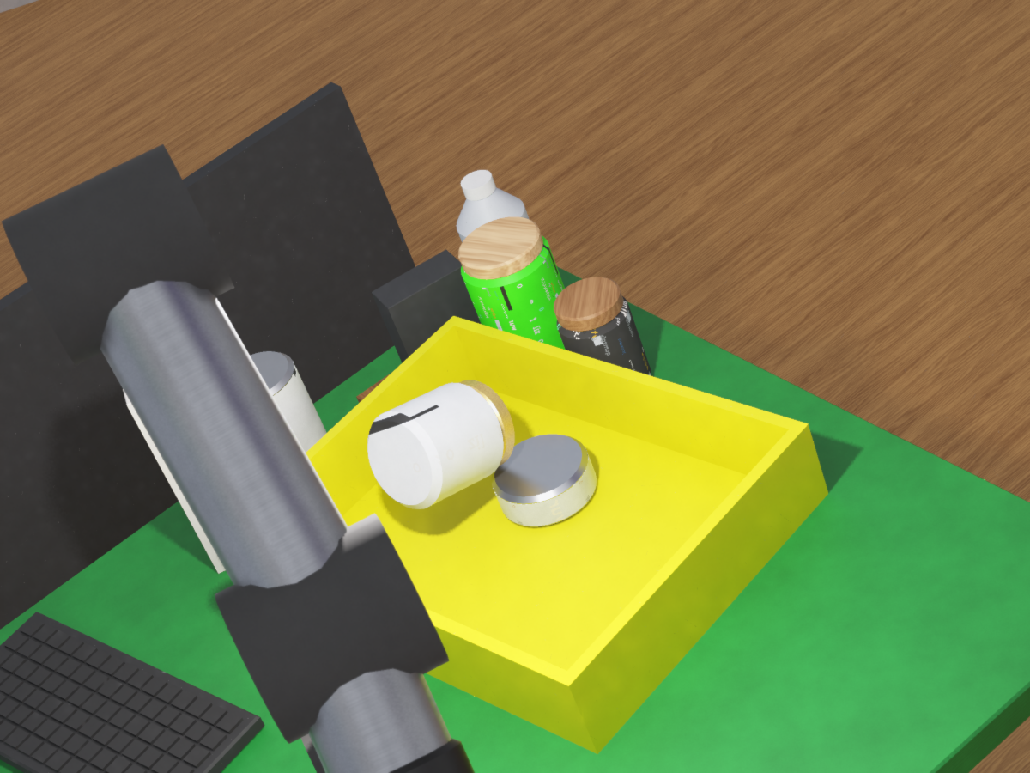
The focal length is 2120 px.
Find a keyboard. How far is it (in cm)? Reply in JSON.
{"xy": [106, 709], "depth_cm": 173.9}
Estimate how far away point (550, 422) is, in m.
1.88
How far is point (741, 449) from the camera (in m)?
1.72
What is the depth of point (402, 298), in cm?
192.3
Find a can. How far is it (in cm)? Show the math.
Position in the image: (544, 480)
Edge pixels: (497, 500), (590, 461)
Size in pixels = sqrt((590 - 497)**2 + (500 - 461)**2) = 101 px
True size ~ 8.4 cm
Distance from the camera = focal length * true size / size in pixels = 2120 * 8.4 / 101 = 176.3 cm
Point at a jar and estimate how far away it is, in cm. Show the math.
Position in the image: (440, 443)
Edge pixels: (374, 475), (507, 409)
Size in pixels = sqrt((507 - 374)**2 + (475 - 409)**2) = 148 px
True size ~ 12.3 cm
Distance from the camera = focal length * true size / size in pixels = 2120 * 12.3 / 148 = 176.2 cm
